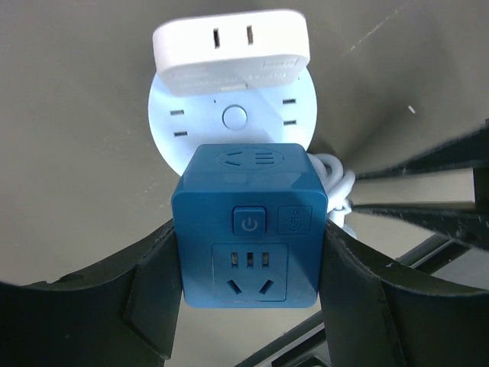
Input: If a sensor reports each object's distance from the lens in meters, which reading would be higher, the round power strip or the white adapter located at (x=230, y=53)?
1: the round power strip
2: the white adapter
Output: 1
Input: With fake shallow focus locked on the nearest part of the scene, which of the white adapter or the round power strip would look crisper?
1: the white adapter
2: the round power strip
Output: 1
